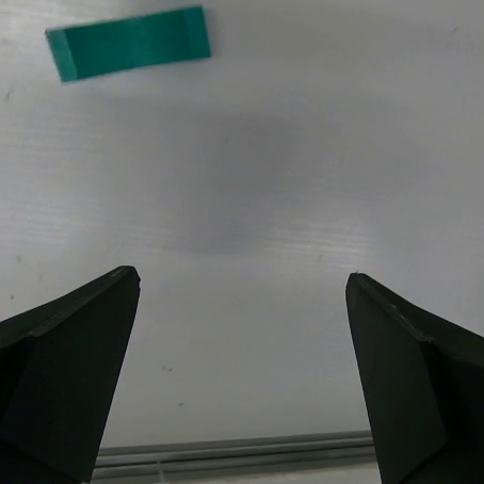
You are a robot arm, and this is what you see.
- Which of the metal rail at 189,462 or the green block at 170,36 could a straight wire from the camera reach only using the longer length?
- the metal rail
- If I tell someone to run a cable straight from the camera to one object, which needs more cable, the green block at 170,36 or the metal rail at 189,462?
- the metal rail
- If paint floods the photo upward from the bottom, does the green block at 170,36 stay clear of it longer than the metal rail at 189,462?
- yes
